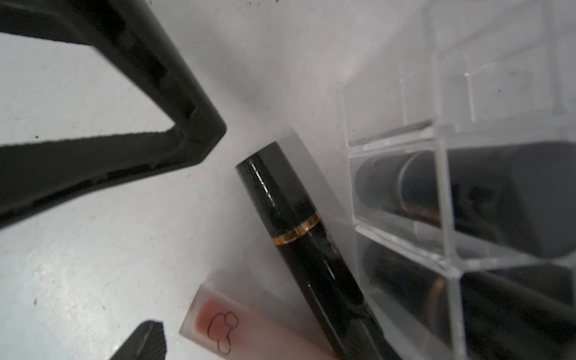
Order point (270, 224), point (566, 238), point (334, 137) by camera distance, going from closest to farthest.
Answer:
point (566, 238), point (270, 224), point (334, 137)

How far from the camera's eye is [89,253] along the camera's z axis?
0.123 m

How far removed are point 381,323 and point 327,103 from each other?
0.088 metres

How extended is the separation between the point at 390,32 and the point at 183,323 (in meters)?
0.140

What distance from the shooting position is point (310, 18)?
134 millimetres

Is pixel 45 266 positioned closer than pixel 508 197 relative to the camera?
No

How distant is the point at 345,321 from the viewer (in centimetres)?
11.7

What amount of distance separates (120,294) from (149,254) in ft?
0.063

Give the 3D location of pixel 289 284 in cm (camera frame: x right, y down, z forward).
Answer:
(0.0, 4.0, 13.3)

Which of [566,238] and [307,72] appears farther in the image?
[307,72]

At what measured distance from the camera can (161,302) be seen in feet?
0.416

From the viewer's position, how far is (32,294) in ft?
0.393

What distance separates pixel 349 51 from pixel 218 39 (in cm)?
5.7

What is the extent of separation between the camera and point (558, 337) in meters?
0.062

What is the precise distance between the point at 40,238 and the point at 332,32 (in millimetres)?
146

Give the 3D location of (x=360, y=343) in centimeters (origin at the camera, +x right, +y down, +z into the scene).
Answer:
(2.1, 4.5, 9.9)

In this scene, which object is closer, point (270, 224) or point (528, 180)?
point (528, 180)

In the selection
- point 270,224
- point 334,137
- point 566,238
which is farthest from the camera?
point 334,137

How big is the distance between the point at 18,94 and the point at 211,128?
0.097 meters

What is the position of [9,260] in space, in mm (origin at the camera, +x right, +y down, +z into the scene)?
(-113, 30, 118)

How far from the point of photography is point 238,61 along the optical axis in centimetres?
13.0

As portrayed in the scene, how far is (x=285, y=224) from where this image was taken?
4.43 inches

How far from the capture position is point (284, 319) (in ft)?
0.437
